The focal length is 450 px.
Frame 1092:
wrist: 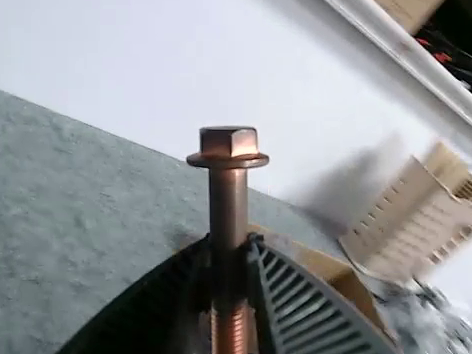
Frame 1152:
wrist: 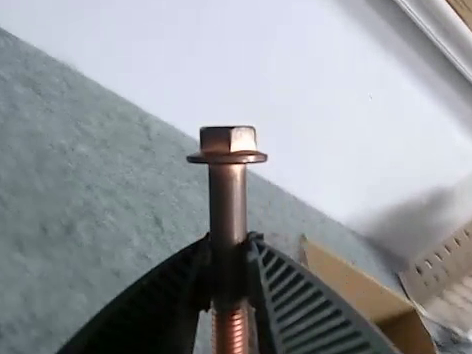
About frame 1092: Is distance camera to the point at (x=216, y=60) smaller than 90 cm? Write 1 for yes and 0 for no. 1
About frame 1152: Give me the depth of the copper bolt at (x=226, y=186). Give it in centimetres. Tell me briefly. Estimated at 11 cm.
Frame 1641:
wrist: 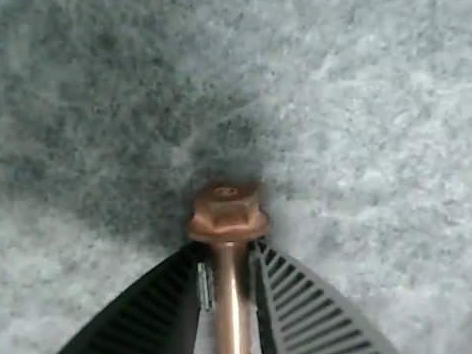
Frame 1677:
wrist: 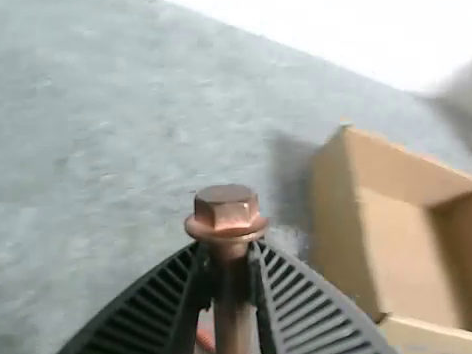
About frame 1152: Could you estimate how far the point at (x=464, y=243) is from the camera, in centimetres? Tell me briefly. 57 cm from the camera.
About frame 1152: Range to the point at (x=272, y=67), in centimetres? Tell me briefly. About 47 cm.
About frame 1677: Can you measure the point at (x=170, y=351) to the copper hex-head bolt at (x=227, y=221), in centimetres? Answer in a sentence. I'd say 3 cm.
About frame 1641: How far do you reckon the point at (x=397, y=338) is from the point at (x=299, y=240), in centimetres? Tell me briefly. 4 cm
